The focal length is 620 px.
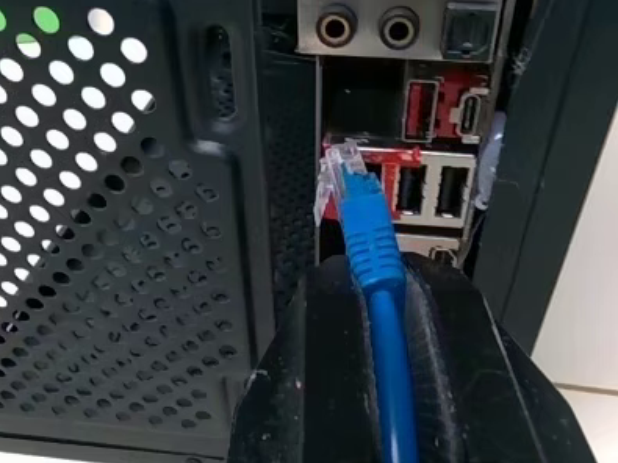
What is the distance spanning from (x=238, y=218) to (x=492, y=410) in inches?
3.40

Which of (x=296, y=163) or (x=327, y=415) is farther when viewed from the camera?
(x=296, y=163)

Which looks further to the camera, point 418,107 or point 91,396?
point 91,396

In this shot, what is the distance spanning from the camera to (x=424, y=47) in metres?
0.112

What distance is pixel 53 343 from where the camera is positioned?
17.4 centimetres

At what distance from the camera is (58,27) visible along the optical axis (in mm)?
112

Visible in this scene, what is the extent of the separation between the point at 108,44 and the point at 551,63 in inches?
3.19

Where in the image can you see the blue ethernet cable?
[368,252]

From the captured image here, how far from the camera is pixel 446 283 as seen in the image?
0.077 m

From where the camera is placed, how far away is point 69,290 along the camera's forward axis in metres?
0.159

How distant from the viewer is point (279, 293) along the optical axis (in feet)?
0.504

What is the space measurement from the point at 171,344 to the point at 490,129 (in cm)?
10.1

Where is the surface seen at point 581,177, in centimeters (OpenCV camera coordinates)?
(5.5, -1.1, 12.4)

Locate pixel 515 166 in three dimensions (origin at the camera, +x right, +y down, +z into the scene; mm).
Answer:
(42, -13, 125)

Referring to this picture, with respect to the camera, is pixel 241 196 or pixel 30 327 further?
pixel 30 327

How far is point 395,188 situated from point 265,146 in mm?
29

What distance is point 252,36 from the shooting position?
11.1cm

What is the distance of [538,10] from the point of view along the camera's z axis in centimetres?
10.5
